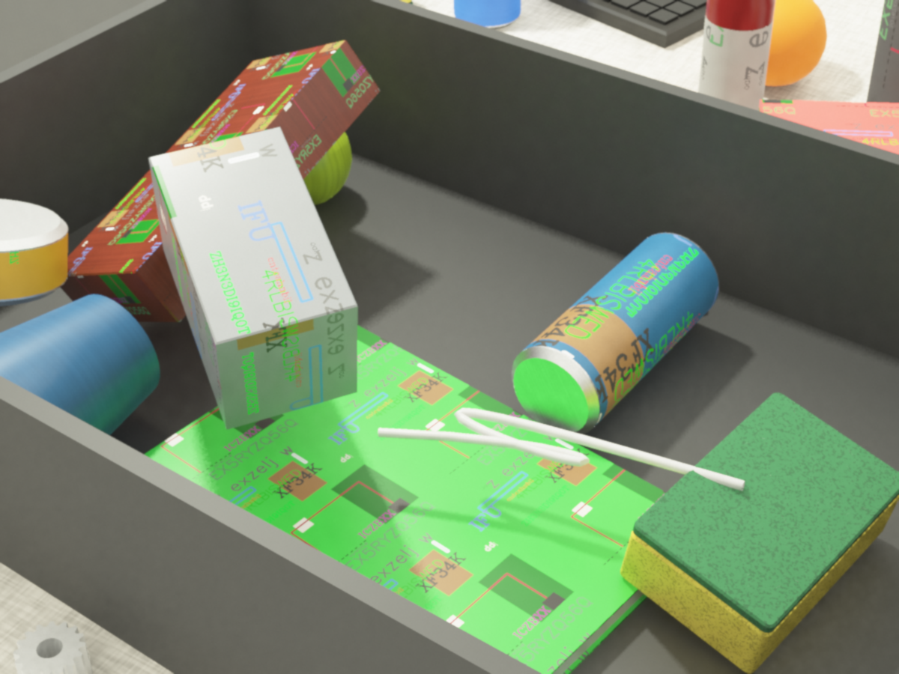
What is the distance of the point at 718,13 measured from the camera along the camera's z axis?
0.957 metres

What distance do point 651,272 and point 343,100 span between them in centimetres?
20.1

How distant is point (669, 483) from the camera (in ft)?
2.422

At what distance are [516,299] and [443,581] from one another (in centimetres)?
23.8

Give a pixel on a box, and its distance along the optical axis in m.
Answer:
(256,276), 0.662 m

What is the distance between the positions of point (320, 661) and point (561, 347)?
23.3 centimetres

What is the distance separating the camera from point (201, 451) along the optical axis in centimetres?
74.3

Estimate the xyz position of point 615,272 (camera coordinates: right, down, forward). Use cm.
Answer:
(8.9, -3.4, 79.2)

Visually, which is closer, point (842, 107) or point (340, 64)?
point (340, 64)

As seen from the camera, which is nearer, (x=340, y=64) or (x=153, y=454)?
(x=153, y=454)

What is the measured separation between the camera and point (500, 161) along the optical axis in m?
0.920

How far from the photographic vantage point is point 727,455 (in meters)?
0.674

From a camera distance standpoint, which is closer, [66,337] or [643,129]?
[66,337]

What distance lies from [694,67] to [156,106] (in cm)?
40.2

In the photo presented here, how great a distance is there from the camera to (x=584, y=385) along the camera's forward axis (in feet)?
2.394

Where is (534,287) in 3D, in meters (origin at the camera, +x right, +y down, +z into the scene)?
(0.050, -0.029, 0.873)

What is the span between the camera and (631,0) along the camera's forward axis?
3.772 feet

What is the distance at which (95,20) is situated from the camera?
4.342 feet

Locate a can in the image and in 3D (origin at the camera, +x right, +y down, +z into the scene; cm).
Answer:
[615,333], at (8.4, -0.2, 75.0)
